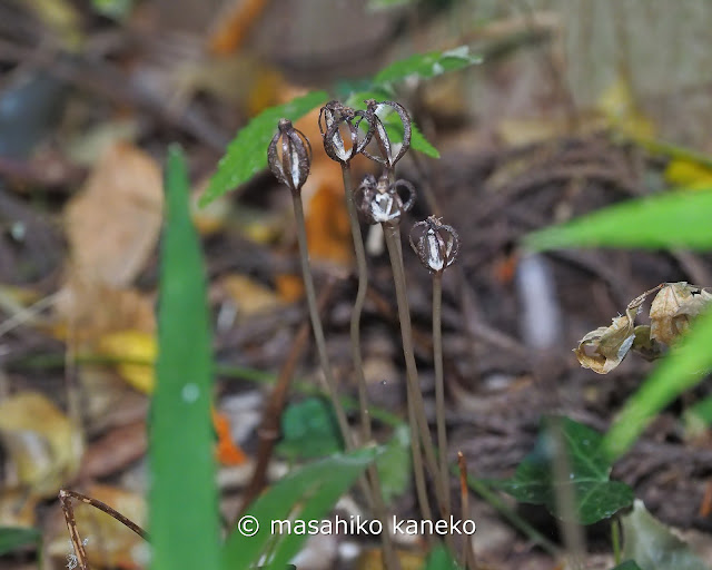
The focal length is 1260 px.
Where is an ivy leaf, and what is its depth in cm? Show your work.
Location: (579, 477)
Opposite edges: (525, 458), (632, 498)
Span in pixels = √((632 - 525)² + (498 - 458)²) = 114 px
Actual span ≈ 3.4 cm
Depth = focal length · actual span / span in pixels = 1260 · 3.4 / 114 = 37.6 cm
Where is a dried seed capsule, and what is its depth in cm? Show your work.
Location: (289, 156)
Opposite edges: (285, 119), (295, 193)
Span in pixels = √((295 - 285)² + (193 - 119)²) = 75 px
Actual span ≈ 1.9 cm
Depth = focal length · actual span / span in pixels = 1260 · 1.9 / 75 = 31.9 cm
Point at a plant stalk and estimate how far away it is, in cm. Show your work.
Location: (409, 355)
Opposite edges: (387, 224), (441, 504)
Span in pixels = √((441 - 387)² + (504 - 224)²) = 285 px
Actual span ≈ 7.5 cm
Depth = focal length · actual span / span in pixels = 1260 · 7.5 / 285 = 33.2 cm
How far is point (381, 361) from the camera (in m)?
0.53
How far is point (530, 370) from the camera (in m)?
0.49
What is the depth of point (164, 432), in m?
0.26
